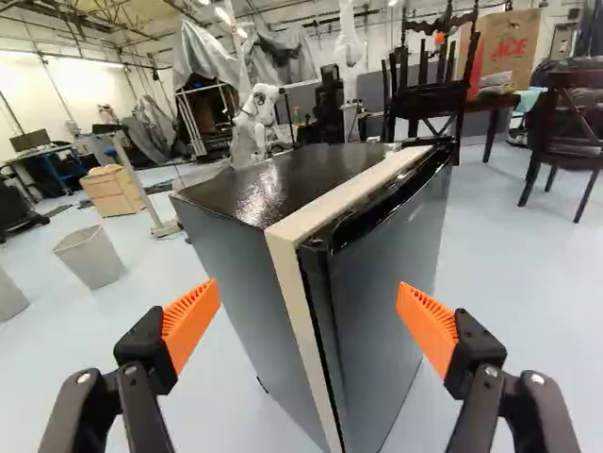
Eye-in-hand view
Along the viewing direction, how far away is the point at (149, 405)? I'd estimate 8.7 centimeters.
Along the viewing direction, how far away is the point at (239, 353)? I'd estimate 102.7 centimeters.
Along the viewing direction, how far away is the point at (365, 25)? I'd estimate 646.0 centimeters.
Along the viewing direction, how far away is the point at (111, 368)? I'd estimate 105.3 centimeters.
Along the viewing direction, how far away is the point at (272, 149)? I'd estimate 257.8 centimeters.
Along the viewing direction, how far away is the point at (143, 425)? I'd estimate 8.0 centimeters.
